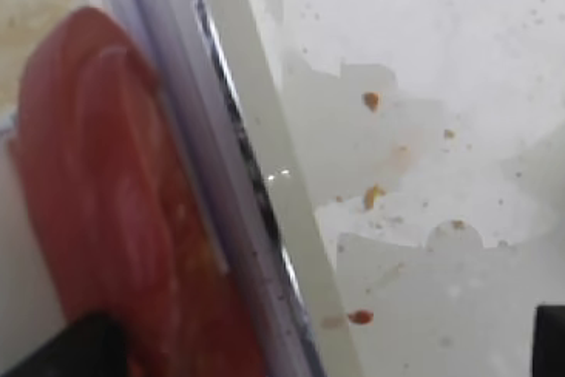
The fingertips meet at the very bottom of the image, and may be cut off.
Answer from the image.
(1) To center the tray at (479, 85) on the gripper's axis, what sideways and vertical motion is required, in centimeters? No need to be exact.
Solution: right: 4 centimeters / up: 3 centimeters
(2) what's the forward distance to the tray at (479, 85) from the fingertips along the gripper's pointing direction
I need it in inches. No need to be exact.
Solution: 3 inches
